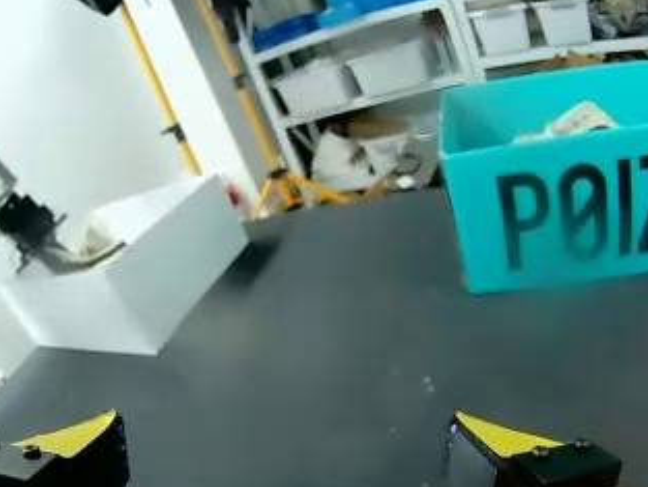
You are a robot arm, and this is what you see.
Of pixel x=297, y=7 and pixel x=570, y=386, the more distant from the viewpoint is pixel x=297, y=7.
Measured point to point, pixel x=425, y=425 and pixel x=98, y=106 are 198.6 cm apart.
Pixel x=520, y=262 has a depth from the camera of 40.9 cm.
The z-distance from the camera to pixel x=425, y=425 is 32.6 cm.
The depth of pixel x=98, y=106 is 176.8 cm.
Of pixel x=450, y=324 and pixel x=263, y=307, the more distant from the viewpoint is pixel x=263, y=307.
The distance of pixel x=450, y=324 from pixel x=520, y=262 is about 9.5 cm.
